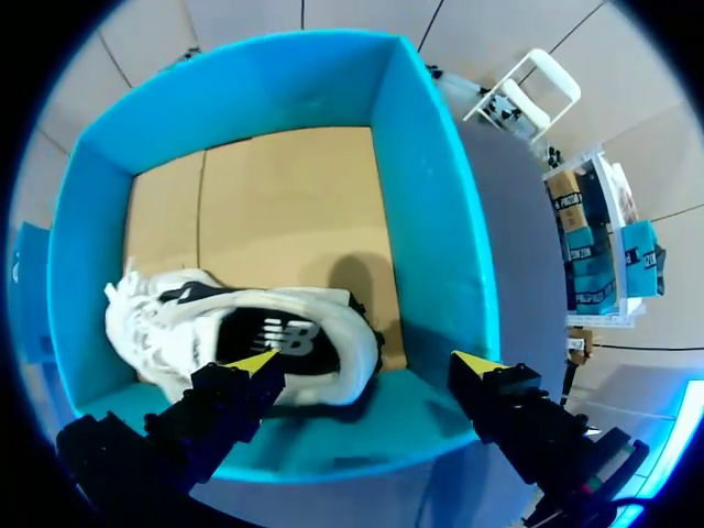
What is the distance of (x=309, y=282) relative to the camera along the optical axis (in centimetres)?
22.0

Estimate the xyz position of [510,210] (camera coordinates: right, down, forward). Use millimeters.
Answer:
(207, -87, 280)

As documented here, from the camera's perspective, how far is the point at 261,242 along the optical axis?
215mm

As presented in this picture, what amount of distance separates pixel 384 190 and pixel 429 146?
104 mm

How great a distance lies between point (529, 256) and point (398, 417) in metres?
0.29

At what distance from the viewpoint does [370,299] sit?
22.8 cm

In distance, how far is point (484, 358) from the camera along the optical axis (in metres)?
0.10

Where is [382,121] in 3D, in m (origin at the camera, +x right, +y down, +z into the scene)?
(0.016, -0.154, 0.204)

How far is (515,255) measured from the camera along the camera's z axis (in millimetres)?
273

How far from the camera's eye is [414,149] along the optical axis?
0.15m

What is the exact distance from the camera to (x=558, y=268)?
11.54 inches

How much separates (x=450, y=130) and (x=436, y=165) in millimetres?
25

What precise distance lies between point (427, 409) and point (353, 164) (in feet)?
0.80

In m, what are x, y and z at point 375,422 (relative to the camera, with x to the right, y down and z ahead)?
(0.006, 0.101, 0.130)

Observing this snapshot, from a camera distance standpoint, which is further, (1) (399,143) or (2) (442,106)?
(1) (399,143)

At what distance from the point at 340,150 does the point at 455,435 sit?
0.28m

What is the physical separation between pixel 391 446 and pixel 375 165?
25.9cm

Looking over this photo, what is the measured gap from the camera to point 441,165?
0.12 meters

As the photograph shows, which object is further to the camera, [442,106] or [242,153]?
[242,153]

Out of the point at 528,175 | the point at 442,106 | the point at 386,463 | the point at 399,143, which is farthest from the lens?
the point at 528,175

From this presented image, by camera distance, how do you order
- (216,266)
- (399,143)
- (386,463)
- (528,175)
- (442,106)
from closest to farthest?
(386,463) < (442,106) < (399,143) < (216,266) < (528,175)

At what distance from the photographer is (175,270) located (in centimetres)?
19.3

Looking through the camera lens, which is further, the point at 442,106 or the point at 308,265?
the point at 308,265
